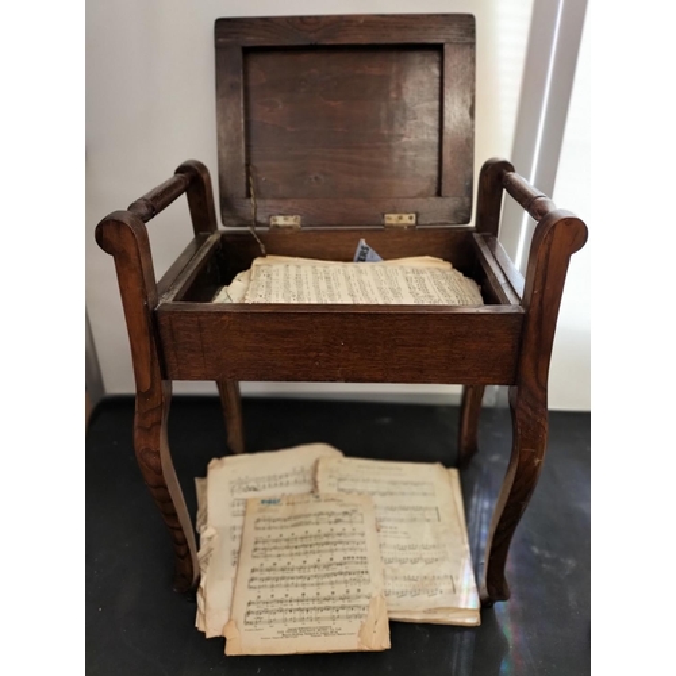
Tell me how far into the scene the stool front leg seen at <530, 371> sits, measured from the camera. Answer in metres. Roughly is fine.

About 1.1 m from the camera.

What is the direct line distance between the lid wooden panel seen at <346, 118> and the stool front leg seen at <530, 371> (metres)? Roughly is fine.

It comes to 0.5 m.

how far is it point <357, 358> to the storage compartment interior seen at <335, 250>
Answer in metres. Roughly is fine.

roughly 0.3 m

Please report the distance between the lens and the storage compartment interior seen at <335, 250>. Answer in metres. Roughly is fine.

The depth is 1.4 m.

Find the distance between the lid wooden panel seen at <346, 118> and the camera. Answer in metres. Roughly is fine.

The lid wooden panel seen at <346, 118> sits about 1.4 m away.

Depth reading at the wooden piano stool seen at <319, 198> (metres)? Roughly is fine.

1.4 m, roughly.

